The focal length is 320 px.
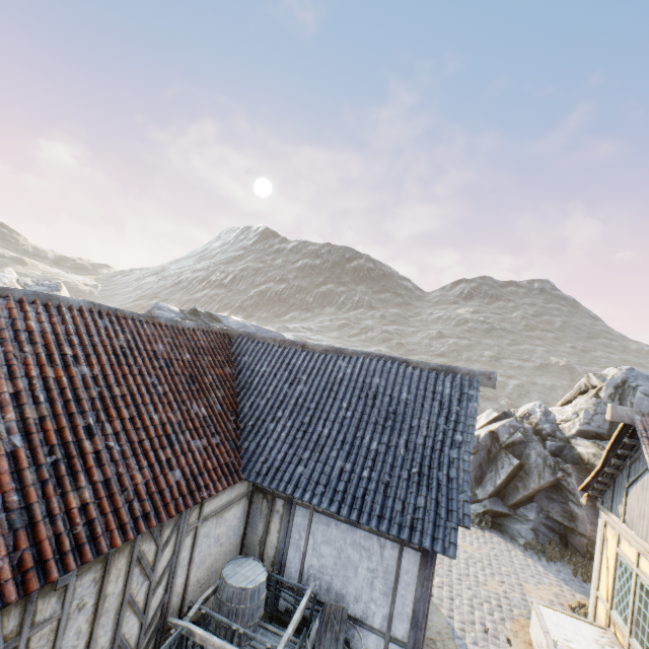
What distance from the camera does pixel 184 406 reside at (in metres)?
6.86

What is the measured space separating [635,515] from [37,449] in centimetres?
1164

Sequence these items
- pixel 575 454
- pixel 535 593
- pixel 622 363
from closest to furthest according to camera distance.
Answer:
1. pixel 535 593
2. pixel 575 454
3. pixel 622 363

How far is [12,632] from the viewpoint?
3.42 meters

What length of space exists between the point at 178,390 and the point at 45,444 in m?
2.73

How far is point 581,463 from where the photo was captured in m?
12.9

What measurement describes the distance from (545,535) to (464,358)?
54976 mm

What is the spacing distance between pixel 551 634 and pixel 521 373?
6047 cm

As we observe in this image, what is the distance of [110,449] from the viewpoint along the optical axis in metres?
4.97

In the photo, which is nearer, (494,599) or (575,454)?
(494,599)

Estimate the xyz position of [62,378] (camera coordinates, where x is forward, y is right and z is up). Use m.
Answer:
(5.04, -4.07, -0.84)

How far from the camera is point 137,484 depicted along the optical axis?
4961mm

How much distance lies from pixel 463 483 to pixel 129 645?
601cm

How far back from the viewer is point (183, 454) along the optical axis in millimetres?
6043

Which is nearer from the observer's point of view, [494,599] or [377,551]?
[377,551]

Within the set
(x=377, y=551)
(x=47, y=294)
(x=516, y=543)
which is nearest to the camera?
(x=47, y=294)

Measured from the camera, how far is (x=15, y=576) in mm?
3369

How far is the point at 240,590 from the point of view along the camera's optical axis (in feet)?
20.2

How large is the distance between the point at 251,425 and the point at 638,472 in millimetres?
9124

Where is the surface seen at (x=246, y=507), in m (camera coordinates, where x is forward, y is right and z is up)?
(7.55, -1.81, -4.26)

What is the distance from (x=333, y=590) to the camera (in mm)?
6852

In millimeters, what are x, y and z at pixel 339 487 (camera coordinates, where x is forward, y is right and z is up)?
(6492, 294, -3256)
